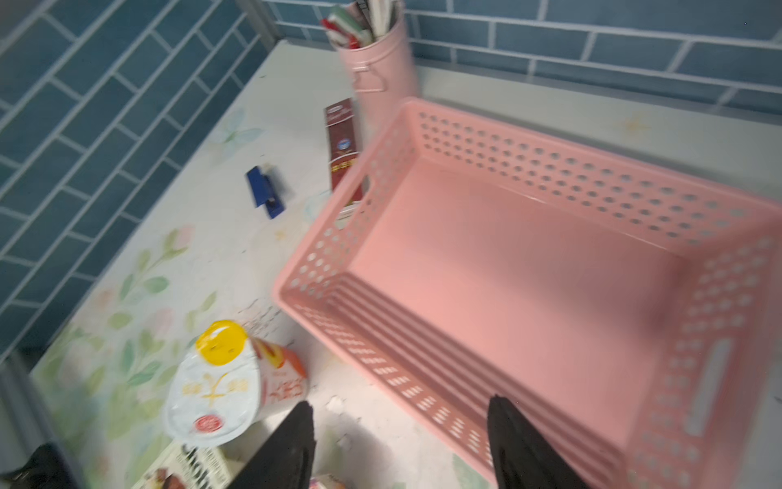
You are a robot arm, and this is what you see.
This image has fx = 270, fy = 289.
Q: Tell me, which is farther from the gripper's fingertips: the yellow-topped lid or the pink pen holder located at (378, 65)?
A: pink pen holder
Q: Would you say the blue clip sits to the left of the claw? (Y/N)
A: Y
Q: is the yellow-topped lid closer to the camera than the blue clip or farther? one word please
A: closer
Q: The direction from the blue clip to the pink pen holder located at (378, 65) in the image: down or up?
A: up
